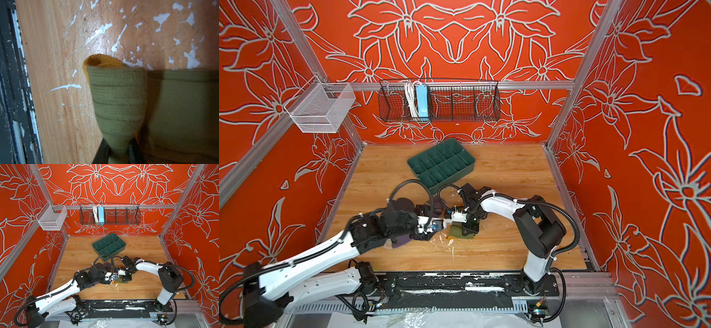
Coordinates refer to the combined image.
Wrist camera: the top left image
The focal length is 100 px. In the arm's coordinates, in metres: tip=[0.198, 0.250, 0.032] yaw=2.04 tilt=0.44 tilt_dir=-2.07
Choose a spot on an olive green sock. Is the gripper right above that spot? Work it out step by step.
Olive green sock: pixel (194, 110)
Where the gripper would land: (121, 125)
Gap right in the picture ~ 0.069 m
Gap up in the picture ~ 0.025 m
Picture right, in the arm's axes = (cos(yaw), sin(yaw)) = (cos(2.04), sin(2.04)) = (-0.452, 0.892)
Picture up, in the arm's axes = (-sin(yaw), cos(yaw)) = (-0.892, -0.452)
Move = gap right * picture right + gap up * picture up = 0.069 * (-0.452, 0.892) + 0.025 * (-0.892, -0.452) = (-0.053, 0.050) m
New position = tip + move = (0.198, 0.250) + (-0.053, 0.050) = (0.145, 0.300) m
Distance to move = sqrt((-0.053)**2 + 0.050**2) = 0.073 m
Lined up (within 0.02 m)? 0.073 >= 0.02, so no
